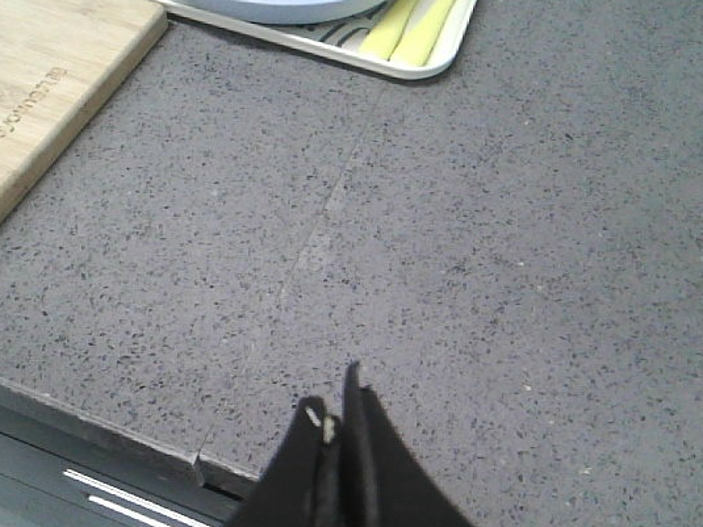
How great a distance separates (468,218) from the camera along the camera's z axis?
1.231ft

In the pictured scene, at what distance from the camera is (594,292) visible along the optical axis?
1.164ft

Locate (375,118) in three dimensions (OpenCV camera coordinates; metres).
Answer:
(0.015, -0.092, 0.415)

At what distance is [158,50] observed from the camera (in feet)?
1.422

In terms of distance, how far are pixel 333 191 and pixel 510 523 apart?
19.7 cm

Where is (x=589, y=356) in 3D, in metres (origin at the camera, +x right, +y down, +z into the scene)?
(0.119, 0.047, 0.332)

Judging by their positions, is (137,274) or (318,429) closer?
(318,429)

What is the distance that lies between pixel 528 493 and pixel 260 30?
32.6 centimetres

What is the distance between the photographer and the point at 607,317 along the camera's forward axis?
34.6 centimetres

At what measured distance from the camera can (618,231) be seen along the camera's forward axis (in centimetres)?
38.1

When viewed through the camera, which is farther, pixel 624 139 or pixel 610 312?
pixel 624 139

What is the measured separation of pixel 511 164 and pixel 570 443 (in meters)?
0.175

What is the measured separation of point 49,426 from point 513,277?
0.251m

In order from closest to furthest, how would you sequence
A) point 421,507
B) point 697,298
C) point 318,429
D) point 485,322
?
point 421,507 → point 318,429 → point 485,322 → point 697,298

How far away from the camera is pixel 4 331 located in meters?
0.307

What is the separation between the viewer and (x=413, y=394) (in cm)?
31.0

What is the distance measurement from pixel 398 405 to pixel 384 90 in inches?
8.68

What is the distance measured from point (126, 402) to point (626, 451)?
0.231 meters

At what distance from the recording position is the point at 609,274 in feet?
1.190

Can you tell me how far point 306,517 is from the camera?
75mm

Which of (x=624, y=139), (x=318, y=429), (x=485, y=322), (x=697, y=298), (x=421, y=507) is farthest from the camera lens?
(x=624, y=139)

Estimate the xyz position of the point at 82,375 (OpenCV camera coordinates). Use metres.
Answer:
(-0.126, 0.052, 0.299)

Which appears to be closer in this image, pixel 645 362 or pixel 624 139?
pixel 645 362
